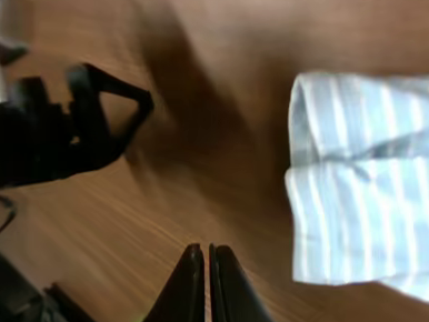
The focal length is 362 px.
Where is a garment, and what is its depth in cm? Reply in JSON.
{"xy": [407, 186], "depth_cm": 16.7}
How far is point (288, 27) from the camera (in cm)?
22.1
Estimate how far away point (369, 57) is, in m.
0.196
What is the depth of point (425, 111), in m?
0.157
